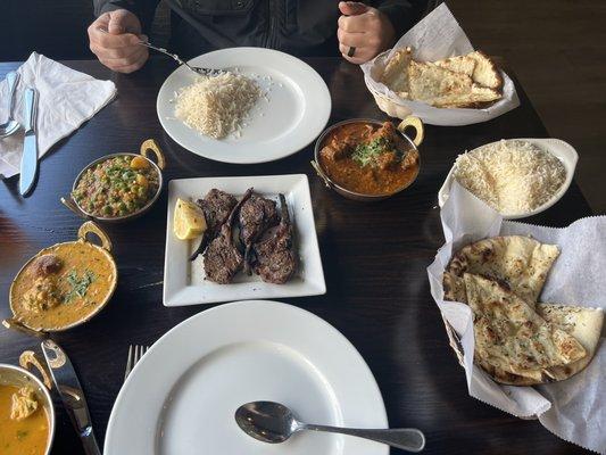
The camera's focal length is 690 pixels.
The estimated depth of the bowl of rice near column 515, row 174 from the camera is 930 millimetres.
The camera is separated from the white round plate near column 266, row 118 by 1066 millimetres.
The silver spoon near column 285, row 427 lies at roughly 752 millimetres from the camera.
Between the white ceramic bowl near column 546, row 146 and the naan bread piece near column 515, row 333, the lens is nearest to the naan bread piece.
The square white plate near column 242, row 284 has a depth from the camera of 854 millimetres.
